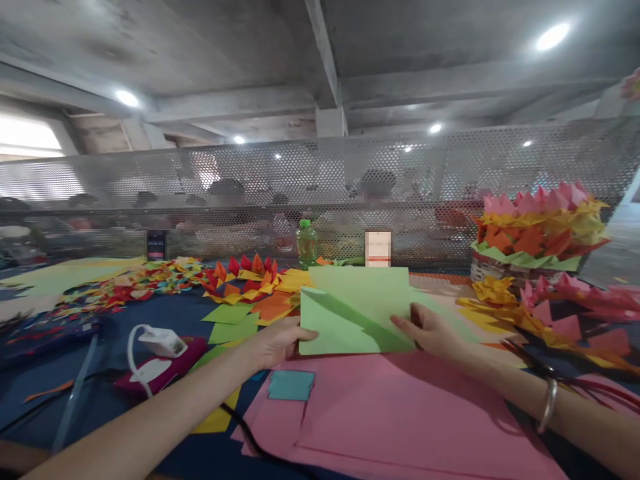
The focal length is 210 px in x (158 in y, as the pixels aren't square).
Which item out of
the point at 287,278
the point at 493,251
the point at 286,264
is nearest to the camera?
the point at 493,251

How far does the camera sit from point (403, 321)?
1.055ft

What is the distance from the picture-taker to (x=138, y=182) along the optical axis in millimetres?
4857

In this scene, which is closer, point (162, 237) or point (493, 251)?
point (493, 251)

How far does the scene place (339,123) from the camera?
3810mm

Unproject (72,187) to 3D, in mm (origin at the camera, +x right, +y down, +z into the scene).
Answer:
(-4390, -1236, 3915)

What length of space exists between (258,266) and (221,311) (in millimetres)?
210

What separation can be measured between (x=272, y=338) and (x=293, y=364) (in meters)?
0.079

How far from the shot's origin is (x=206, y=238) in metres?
0.995

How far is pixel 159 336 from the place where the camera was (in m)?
0.295

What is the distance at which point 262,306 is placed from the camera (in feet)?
1.554

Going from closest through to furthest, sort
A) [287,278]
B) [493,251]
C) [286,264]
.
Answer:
[493,251], [287,278], [286,264]

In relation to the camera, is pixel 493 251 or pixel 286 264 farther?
pixel 286 264

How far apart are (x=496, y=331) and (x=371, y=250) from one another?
14.13 inches

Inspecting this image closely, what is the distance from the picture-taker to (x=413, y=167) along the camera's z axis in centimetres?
679.6

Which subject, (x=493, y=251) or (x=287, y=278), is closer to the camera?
(x=493, y=251)

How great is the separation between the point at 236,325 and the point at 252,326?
0.034 meters

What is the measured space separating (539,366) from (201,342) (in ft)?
1.673

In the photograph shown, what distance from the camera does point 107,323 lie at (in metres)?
0.456

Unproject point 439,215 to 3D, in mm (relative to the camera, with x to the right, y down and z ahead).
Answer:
(1361, -364, 2311)

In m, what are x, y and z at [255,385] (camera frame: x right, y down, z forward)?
(-0.088, 0.262, 0.287)

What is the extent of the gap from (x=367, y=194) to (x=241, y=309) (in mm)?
1083

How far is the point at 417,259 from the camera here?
0.693m
